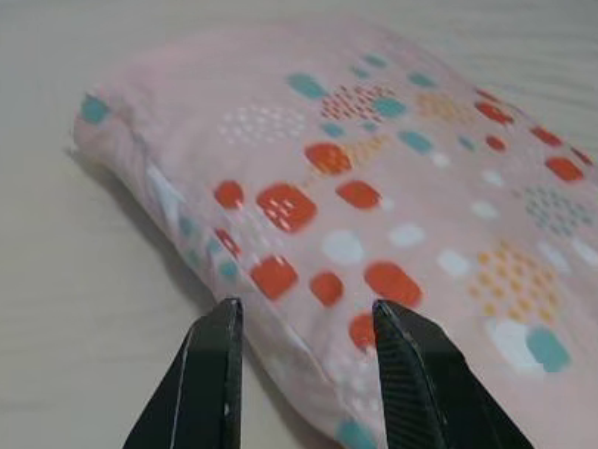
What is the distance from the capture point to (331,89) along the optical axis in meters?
0.51

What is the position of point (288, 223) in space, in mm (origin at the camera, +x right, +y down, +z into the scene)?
(-8, 0, 405)

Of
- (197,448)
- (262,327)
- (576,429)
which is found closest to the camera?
(197,448)

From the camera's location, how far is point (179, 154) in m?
0.46

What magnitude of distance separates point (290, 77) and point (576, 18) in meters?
0.57

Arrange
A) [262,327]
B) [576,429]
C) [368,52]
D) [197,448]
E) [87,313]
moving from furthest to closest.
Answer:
[368,52] → [87,313] → [262,327] → [576,429] → [197,448]

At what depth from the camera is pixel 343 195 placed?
41.9 centimetres

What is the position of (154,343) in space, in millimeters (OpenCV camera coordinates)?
(-114, 93, 461)

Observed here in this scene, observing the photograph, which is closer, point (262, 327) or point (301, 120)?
point (262, 327)

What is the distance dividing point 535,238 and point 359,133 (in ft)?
0.49

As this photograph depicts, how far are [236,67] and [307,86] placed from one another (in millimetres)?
68

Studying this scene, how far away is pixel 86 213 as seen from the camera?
0.54m

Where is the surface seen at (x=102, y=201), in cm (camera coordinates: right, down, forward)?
(-18.5, -2.2, 55.3)

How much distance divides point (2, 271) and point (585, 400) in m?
0.45

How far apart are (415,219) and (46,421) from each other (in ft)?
0.98

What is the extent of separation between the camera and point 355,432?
1.146 ft

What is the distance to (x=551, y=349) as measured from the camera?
34.9 cm

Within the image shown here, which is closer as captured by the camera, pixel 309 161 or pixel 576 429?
pixel 576 429

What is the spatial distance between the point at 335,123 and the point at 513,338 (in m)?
0.21

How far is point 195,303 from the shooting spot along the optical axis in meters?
0.48

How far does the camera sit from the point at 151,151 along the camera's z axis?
46.5cm

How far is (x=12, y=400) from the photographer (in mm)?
426

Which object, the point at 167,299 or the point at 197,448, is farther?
the point at 167,299
